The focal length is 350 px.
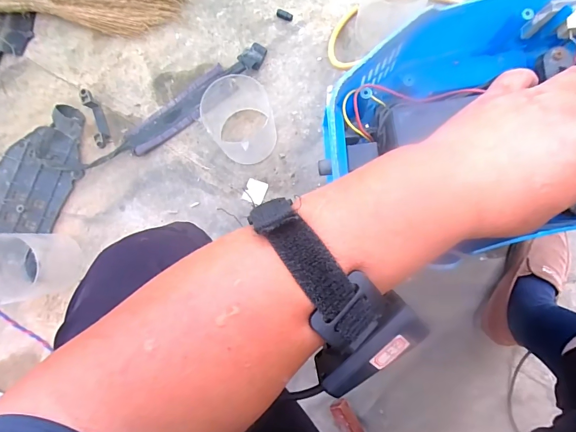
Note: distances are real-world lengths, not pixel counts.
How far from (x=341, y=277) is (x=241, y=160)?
22.51 inches

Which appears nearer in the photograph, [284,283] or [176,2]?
[284,283]

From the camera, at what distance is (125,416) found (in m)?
0.135

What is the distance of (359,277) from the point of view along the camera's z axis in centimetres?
16.8

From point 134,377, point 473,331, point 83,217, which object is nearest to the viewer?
point 134,377

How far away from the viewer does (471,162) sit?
0.186 m

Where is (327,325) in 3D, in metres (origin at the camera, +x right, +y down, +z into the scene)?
(0.019, 0.052, 0.164)

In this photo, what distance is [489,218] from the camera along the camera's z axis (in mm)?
184

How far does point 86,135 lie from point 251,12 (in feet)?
1.396

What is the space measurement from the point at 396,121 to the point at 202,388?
216 mm

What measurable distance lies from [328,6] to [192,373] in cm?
77.3

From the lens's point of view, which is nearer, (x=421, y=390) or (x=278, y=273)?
(x=278, y=273)

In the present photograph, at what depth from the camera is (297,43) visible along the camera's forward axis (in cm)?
71.5

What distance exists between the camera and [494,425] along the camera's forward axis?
61.3cm

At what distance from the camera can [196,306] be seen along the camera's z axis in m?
0.154

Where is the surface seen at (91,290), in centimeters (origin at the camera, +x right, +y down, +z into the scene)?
(-13.0, 4.9, 22.9)

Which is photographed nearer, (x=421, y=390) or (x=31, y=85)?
(x=421, y=390)

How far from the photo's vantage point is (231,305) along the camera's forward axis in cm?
15.4

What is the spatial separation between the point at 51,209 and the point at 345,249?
73.9cm

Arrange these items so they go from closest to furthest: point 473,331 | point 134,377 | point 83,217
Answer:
point 134,377 → point 473,331 → point 83,217

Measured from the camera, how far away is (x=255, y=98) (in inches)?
27.46

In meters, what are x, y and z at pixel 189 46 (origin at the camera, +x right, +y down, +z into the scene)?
(-0.204, -0.353, 0.722)

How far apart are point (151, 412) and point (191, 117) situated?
649 millimetres
